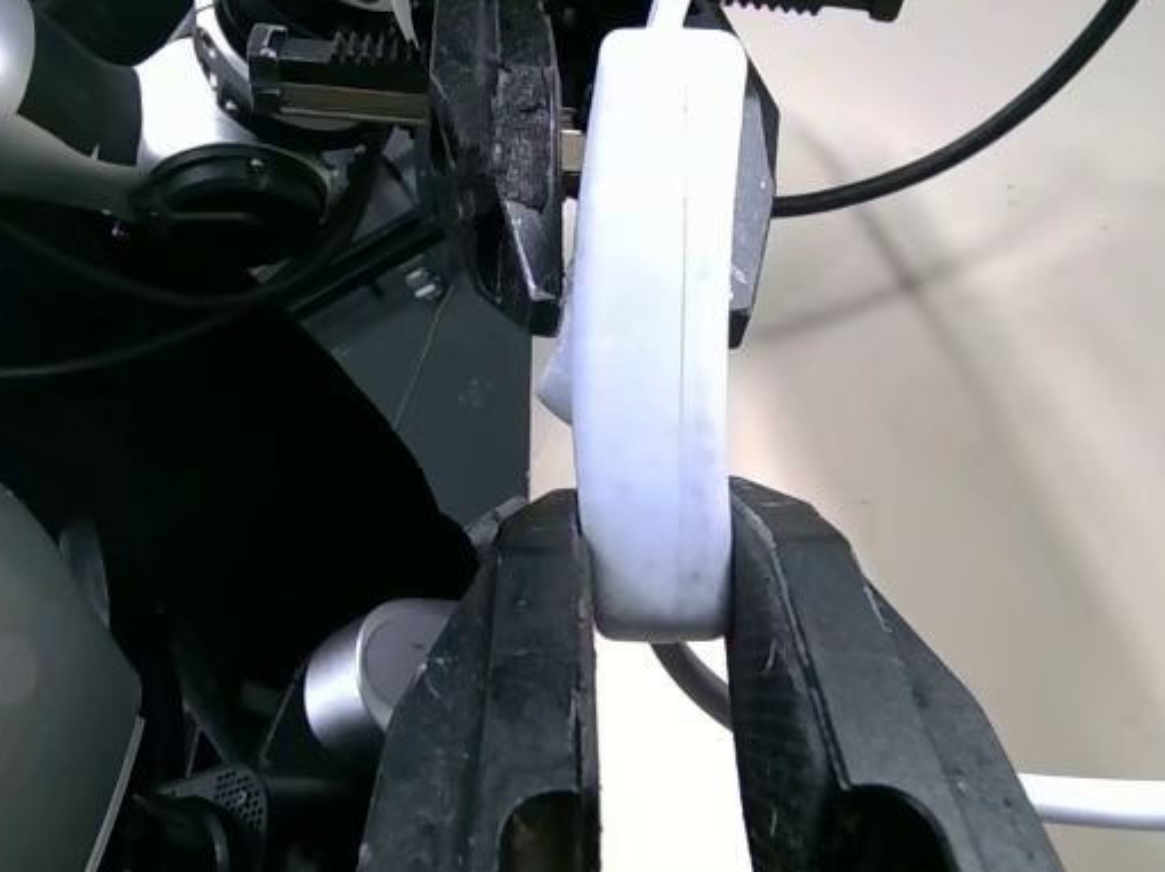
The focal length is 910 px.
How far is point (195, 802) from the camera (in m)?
0.36
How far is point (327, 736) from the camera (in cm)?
42.7
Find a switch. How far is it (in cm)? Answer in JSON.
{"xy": [652, 318], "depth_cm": 8.3}
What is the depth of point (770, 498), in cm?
8.6
